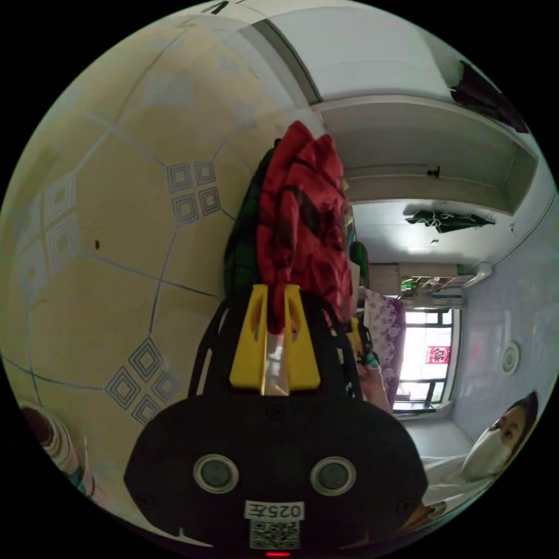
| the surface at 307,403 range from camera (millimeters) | 49 |
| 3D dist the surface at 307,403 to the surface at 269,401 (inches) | 0.5 |
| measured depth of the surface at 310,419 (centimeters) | 4.3 |
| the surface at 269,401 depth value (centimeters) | 4.9 |
